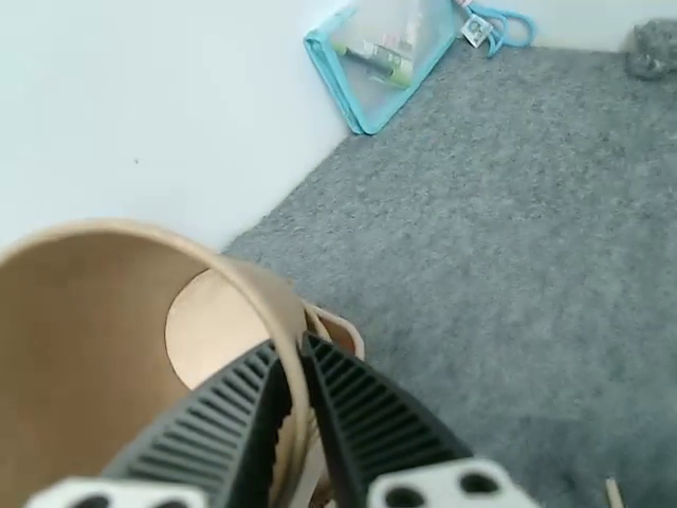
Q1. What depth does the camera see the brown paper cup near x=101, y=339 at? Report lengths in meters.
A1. 0.162 meters

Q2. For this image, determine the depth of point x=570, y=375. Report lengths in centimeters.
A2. 25.0 centimeters

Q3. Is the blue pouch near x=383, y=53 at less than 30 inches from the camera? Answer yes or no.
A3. yes

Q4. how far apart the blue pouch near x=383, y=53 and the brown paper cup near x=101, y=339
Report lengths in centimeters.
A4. 31.6 centimeters

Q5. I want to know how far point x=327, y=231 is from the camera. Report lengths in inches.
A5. 12.4 inches

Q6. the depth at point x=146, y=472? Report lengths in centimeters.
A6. 7.8 centimeters

